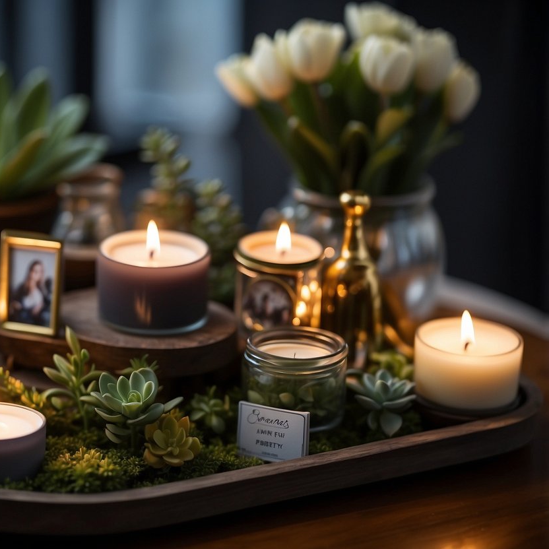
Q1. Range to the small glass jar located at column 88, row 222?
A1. 50.2 in

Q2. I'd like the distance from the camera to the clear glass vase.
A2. 46.6 in

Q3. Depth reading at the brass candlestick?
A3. 43.4 in

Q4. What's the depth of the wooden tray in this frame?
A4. 36.6 in

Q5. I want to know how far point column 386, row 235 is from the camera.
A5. 46.6 in

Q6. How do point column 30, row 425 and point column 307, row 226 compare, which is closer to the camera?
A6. point column 30, row 425

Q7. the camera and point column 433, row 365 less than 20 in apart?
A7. nope

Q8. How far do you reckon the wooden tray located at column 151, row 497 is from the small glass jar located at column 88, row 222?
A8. 15.5 in

